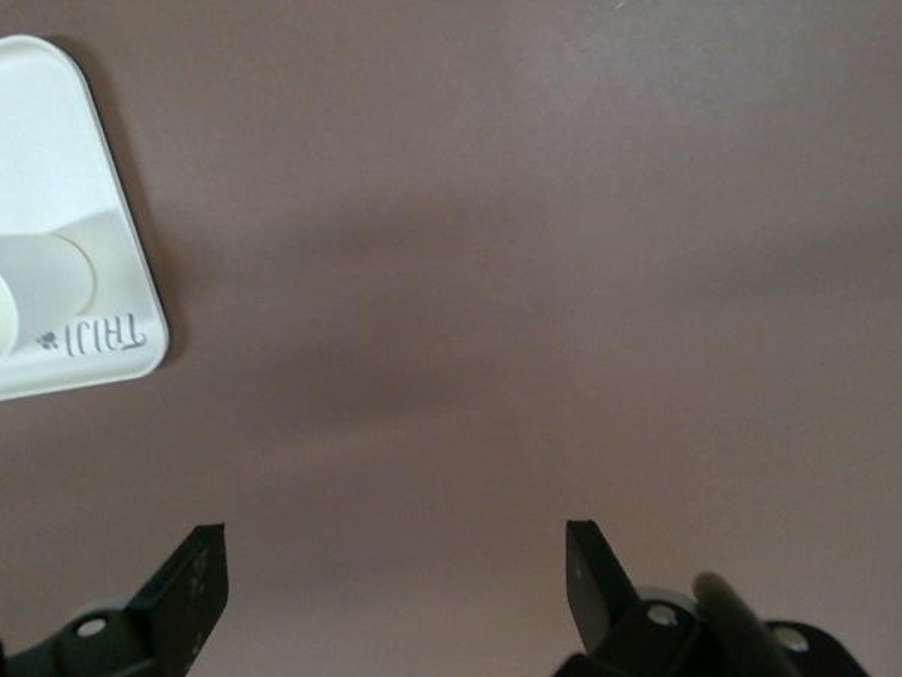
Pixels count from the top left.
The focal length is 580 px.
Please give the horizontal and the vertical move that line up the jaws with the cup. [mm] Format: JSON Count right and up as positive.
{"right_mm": -218, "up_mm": 61}

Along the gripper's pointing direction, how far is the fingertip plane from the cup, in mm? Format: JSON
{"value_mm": 166}

